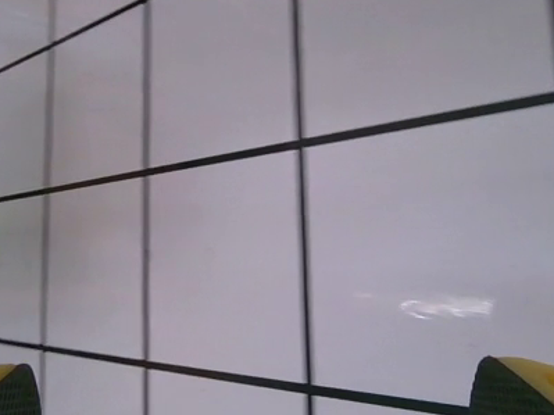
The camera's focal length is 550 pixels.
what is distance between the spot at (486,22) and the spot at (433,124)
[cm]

3.8 cm

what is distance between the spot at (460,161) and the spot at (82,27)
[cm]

25.7 cm

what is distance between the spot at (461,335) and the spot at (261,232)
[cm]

9.3 cm

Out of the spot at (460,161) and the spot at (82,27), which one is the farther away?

The spot at (82,27)

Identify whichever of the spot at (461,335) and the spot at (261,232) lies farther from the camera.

The spot at (261,232)

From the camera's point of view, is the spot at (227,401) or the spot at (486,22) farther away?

The spot at (227,401)

